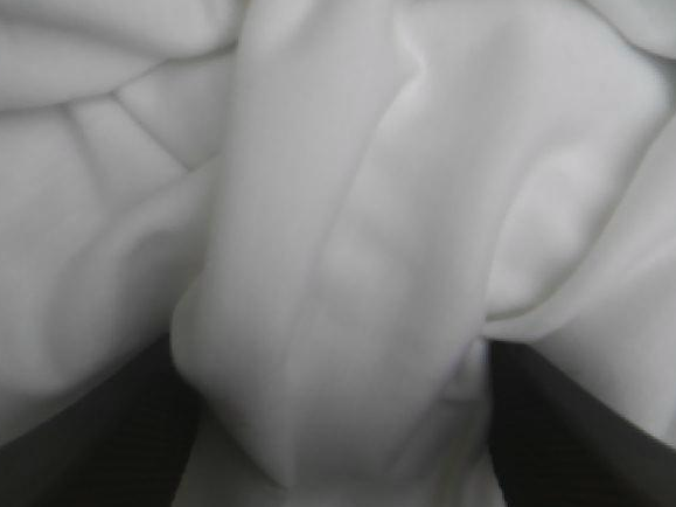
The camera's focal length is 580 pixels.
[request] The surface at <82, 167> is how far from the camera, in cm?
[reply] 11.7 centimetres.
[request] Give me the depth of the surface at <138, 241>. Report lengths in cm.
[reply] 11.7 centimetres.
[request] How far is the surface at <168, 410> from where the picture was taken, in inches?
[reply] 4.1 inches.
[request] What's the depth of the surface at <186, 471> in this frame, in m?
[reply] 0.120 metres.
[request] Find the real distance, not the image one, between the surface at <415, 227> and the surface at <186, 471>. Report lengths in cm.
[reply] 6.8 centimetres.
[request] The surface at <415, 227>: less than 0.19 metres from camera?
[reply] Yes.
